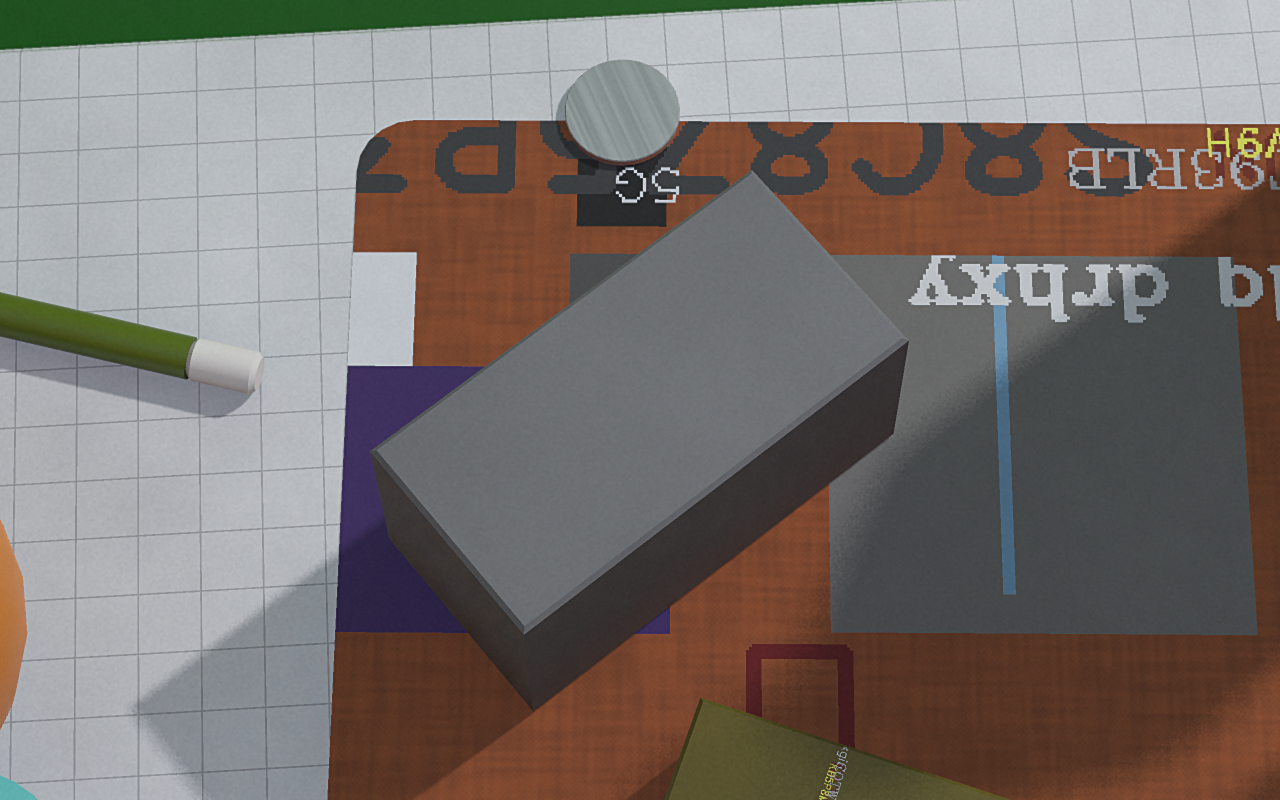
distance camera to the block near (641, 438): 59 centimeters
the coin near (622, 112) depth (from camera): 67 centimeters
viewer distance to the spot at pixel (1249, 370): 65 centimeters
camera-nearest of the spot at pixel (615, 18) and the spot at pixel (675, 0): the spot at pixel (615, 18)
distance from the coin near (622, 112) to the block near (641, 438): 10 centimeters
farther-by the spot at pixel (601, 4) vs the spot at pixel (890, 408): 54 centimeters
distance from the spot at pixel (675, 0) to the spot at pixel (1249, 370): 55 centimeters
